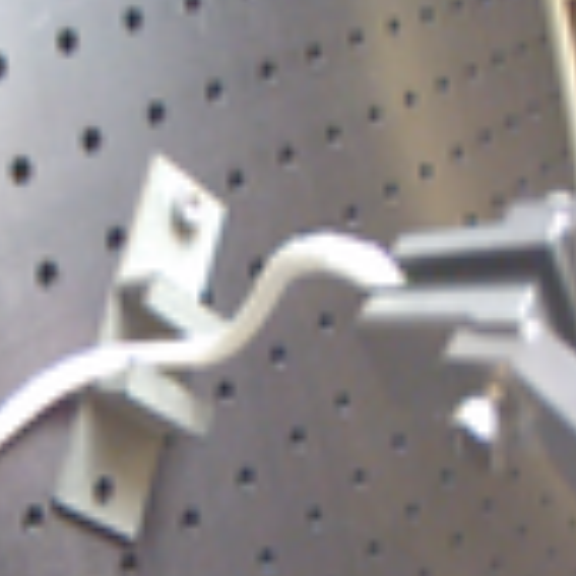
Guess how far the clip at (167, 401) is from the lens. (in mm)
204 mm

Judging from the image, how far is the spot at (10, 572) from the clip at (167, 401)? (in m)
0.060 m

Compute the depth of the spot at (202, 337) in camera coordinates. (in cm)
21.5 cm

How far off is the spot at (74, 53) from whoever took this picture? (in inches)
8.7 in

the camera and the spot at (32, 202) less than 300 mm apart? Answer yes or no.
yes

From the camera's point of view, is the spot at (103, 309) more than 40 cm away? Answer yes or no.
no

